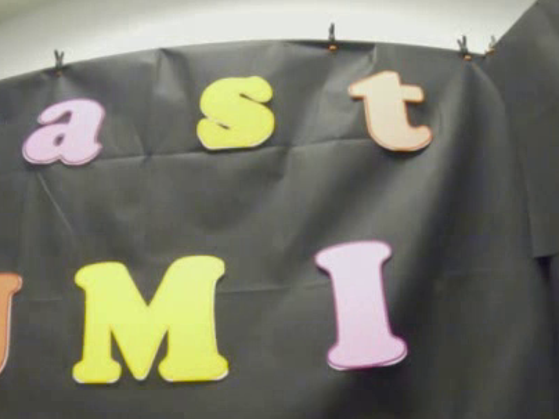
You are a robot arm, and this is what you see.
The spot at (545, 166) is at a depth of 0.867m.
In this image, the depth of the spot at (543, 85) is roughly 0.897m.
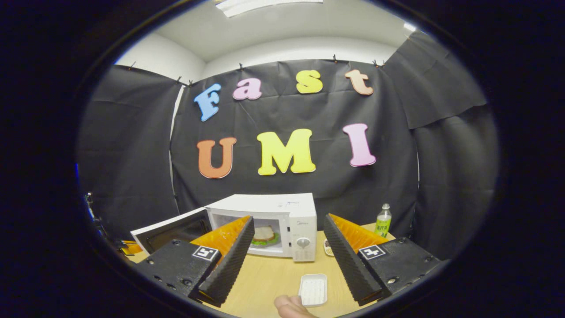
The spot at (351, 161) is at a depth of 0.762m.
In this image, the depth of the spot at (235, 77) is roughly 0.923m.
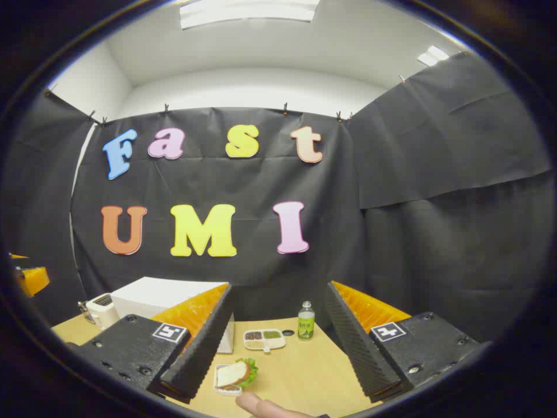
The spot at (199, 246) is at a depth of 0.867m.
In this image, the depth of the spot at (267, 344) is roughly 0.511m.
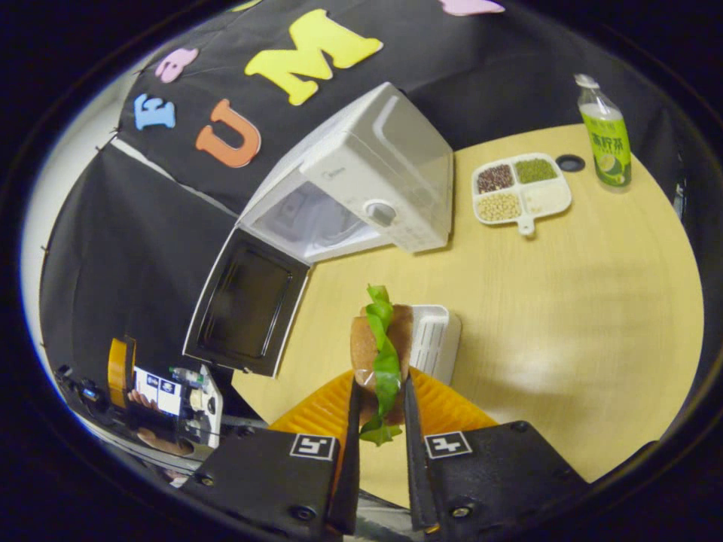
The sandwich at (381, 351) is at a depth of 0.118m.
In this image, the depth of the open microwave at (356, 189) is roughly 0.264m.
